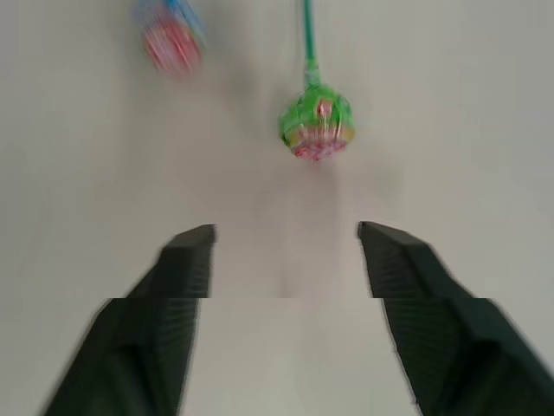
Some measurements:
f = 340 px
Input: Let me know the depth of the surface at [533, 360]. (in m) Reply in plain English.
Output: The distance from the camera to the surface at [533, 360] is 0.060 meters.
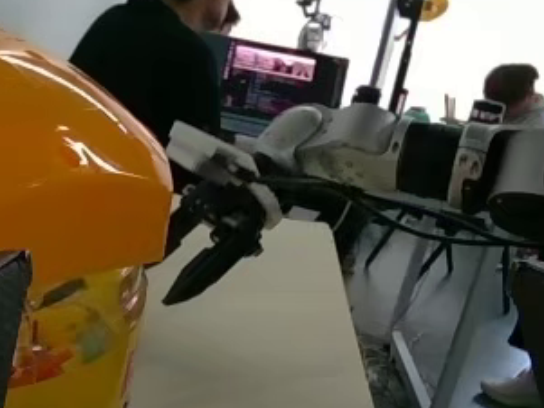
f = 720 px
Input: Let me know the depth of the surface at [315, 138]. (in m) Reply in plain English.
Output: The distance from the camera to the surface at [315, 138] is 0.527 meters.
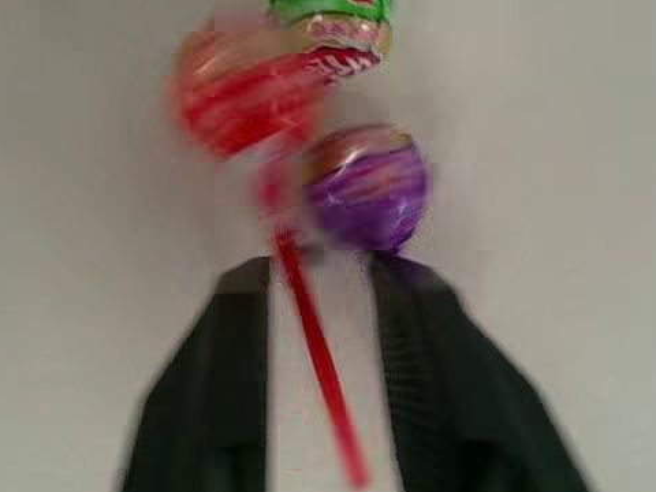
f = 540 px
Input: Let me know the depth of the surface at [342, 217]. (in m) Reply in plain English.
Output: The distance from the camera to the surface at [342, 217] is 0.104 meters.
